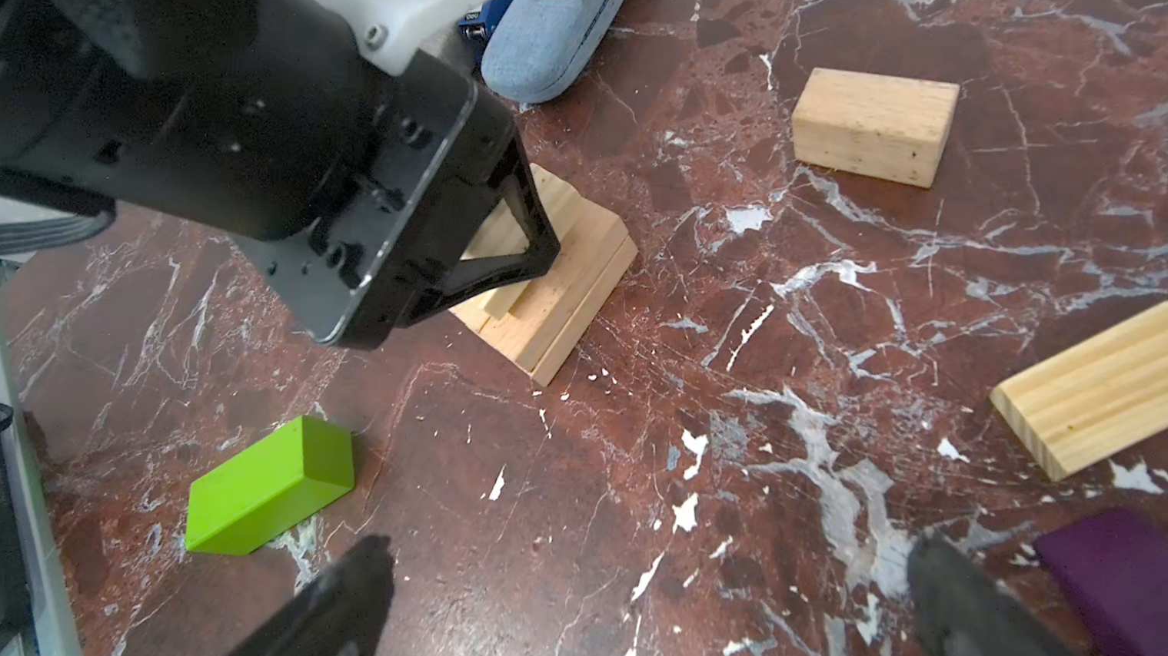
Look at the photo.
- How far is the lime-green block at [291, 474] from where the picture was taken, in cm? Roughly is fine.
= 22
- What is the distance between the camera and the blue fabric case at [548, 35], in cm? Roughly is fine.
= 31
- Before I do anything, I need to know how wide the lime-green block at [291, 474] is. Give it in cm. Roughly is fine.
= 4
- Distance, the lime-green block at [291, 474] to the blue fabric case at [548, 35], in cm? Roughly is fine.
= 25
